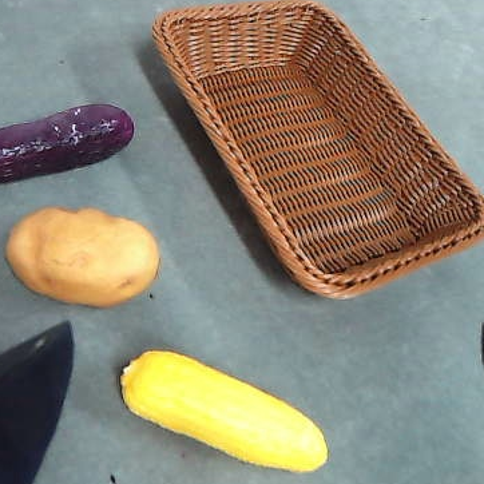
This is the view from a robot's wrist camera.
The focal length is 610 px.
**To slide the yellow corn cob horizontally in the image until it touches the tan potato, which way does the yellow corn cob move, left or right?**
left

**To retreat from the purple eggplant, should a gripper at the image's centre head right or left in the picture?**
right

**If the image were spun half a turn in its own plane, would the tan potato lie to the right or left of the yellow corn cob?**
right

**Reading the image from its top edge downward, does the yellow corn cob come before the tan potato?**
no

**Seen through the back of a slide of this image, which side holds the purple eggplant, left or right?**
right

